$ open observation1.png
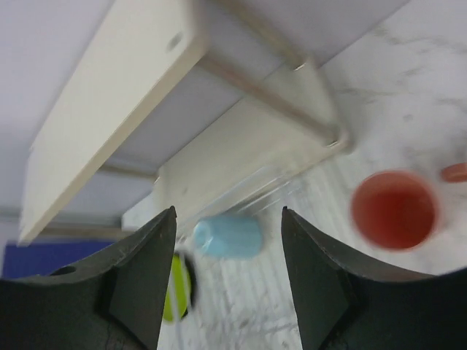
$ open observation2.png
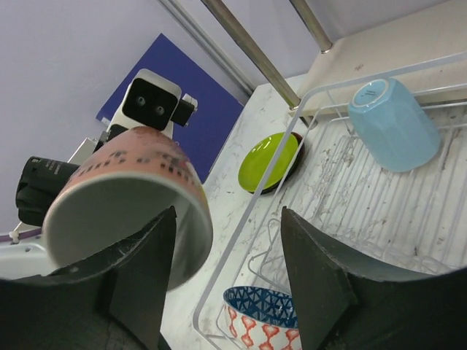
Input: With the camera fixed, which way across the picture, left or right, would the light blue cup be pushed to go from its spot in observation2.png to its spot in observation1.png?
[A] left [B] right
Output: [A] left
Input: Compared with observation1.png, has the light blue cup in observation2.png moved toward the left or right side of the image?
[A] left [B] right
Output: [B] right
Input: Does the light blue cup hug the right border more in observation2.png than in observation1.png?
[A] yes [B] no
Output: [A] yes
